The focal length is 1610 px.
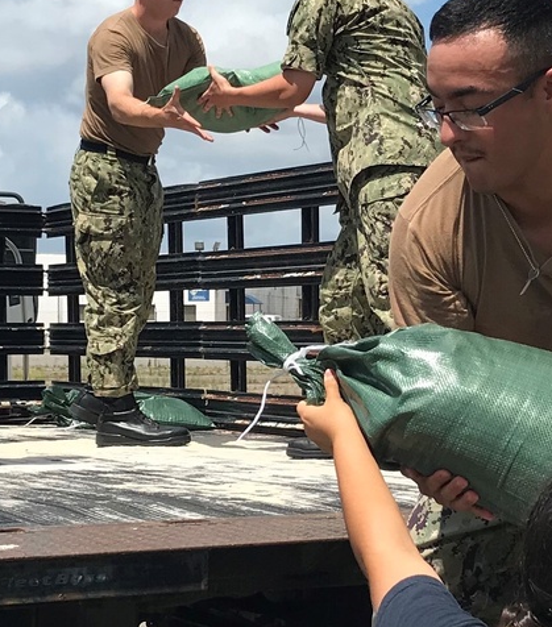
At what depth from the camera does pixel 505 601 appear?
9.44 ft

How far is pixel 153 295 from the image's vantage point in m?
6.49

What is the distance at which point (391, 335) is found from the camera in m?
2.57

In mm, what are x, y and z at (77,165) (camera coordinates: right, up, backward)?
(-781, 579, -6380)

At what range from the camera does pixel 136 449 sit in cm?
561

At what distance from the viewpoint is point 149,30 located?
6.18m

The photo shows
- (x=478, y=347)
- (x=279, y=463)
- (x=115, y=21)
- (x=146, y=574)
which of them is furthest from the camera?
(x=115, y=21)

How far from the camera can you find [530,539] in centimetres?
161

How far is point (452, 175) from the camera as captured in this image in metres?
2.93

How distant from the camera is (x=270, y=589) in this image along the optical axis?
11.3 feet

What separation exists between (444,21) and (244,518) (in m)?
1.34

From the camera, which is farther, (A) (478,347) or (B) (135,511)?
(B) (135,511)

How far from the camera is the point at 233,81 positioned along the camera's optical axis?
5.84 m

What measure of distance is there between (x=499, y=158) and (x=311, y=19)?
111 inches

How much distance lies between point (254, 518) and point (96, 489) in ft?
2.39

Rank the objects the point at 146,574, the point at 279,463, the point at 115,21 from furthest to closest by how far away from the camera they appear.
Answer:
the point at 115,21 > the point at 279,463 > the point at 146,574

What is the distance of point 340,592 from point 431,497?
1.77 metres

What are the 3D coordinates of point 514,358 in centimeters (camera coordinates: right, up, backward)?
(37, -7, -255)

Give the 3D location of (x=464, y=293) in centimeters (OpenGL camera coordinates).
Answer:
(33, 3, -290)

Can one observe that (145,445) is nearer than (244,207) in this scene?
Yes

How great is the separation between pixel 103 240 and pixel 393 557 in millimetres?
4486

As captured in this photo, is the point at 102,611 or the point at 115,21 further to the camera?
the point at 115,21

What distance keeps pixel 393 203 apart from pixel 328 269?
602 mm
